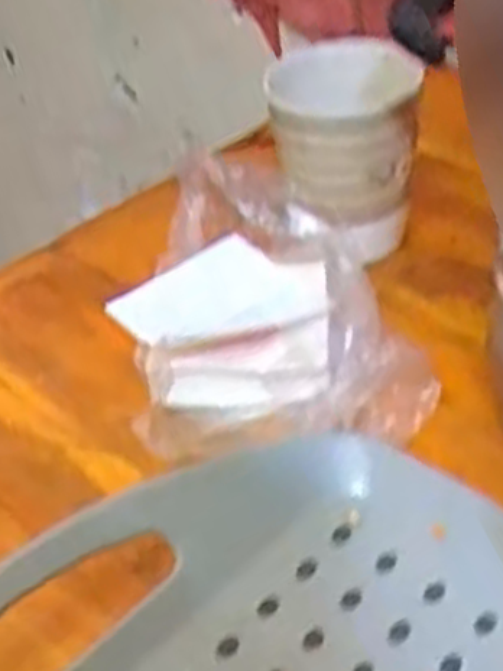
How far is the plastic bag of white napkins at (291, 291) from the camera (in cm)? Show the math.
Endpoints: (136, 362), (430, 364)
Actual span ≈ 13.6 cm
Apparent span = √((430 − 136)² + (364 − 362)²) = 294 px
Focal length ≈ 1050 px
Distance = focal length × actual span / apparent span = 1050 × 13.6 / 294 = 48.6 cm
